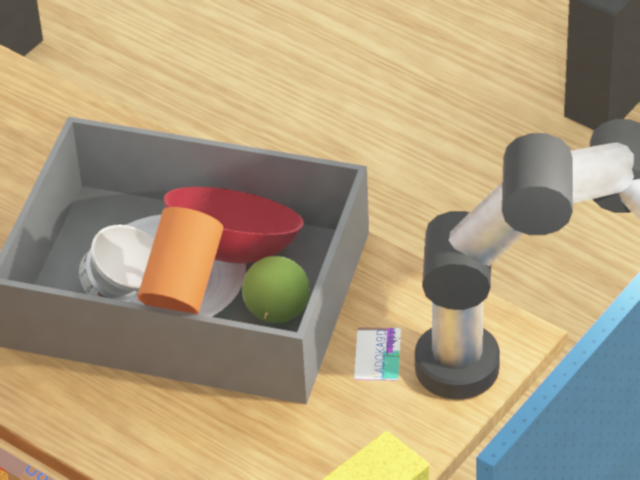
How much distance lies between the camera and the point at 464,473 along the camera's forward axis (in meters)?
3.85

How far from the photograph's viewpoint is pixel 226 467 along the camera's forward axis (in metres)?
2.97

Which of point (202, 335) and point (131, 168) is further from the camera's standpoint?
point (131, 168)

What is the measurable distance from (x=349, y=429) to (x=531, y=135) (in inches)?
17.34

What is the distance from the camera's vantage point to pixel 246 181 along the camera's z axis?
3216 millimetres

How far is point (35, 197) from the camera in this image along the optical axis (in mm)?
3134

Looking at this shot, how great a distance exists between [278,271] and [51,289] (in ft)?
0.92

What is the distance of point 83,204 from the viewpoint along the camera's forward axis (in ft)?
10.78

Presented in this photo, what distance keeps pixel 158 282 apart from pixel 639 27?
1.56 meters

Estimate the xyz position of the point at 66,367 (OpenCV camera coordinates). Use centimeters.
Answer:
(-31.4, 15.8, 309.2)

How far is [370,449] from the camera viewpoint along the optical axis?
9.625 feet

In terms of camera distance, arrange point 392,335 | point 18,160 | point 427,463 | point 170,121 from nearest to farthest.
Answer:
point 427,463 → point 392,335 → point 18,160 → point 170,121

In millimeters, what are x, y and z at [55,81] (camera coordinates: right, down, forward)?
(-366, -219, 3458)

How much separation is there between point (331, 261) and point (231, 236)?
12.9 centimetres

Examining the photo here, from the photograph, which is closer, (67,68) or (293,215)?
(293,215)

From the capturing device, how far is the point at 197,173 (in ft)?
10.60

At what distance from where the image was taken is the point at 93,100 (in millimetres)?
3428
